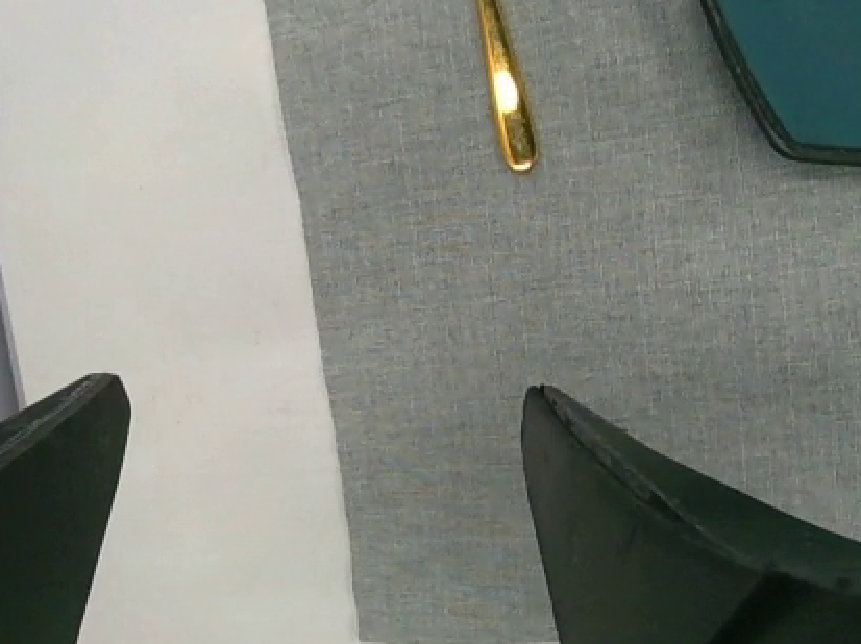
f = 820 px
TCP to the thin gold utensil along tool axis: 14.4 cm.
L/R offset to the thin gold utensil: 5.2 cm right.
